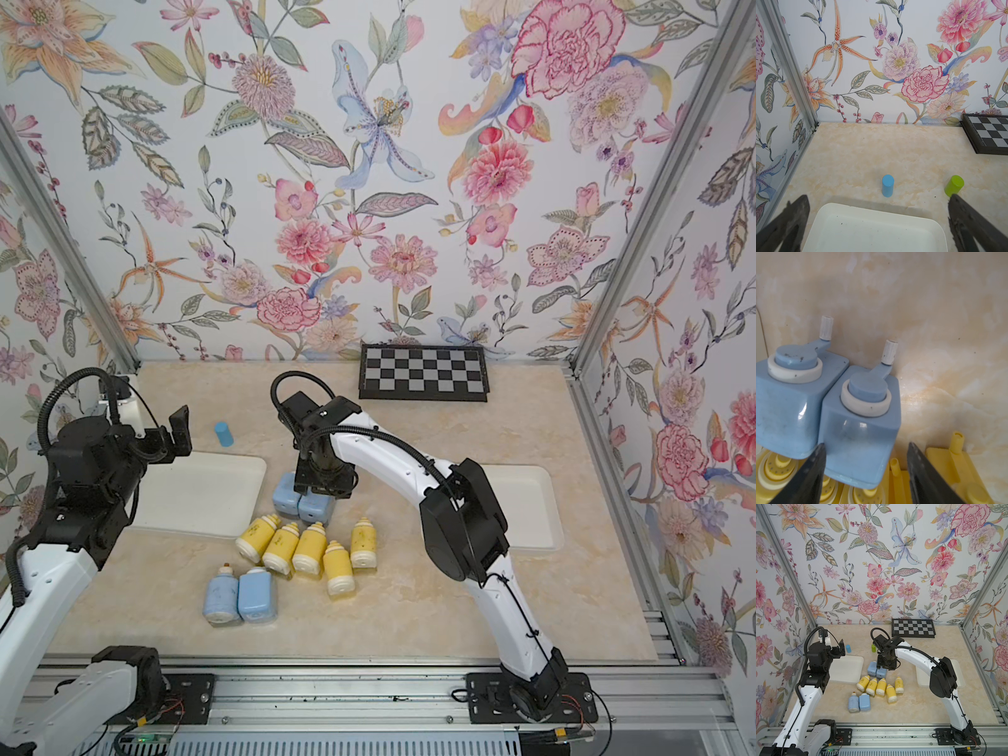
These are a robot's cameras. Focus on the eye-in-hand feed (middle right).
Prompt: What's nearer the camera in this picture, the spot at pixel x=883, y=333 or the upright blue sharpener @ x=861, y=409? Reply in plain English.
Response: The nearer to the camera, of the spot at pixel x=883, y=333 and the upright blue sharpener @ x=861, y=409, is the upright blue sharpener @ x=861, y=409.

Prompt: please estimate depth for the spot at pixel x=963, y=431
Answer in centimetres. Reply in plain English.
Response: The spot at pixel x=963, y=431 lies at roughly 17.4 cm from the camera.

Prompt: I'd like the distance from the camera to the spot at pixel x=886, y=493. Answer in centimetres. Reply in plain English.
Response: The spot at pixel x=886, y=493 lies at roughly 14.0 cm from the camera.

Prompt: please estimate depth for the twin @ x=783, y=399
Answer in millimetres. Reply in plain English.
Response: The twin @ x=783, y=399 lies at roughly 82 mm from the camera.

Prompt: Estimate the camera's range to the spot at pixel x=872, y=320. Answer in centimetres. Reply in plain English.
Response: The camera is separated from the spot at pixel x=872, y=320 by 13.6 cm.

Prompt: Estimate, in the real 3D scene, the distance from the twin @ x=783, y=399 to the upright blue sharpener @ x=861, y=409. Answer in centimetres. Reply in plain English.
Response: The twin @ x=783, y=399 and the upright blue sharpener @ x=861, y=409 are 5.0 cm apart.

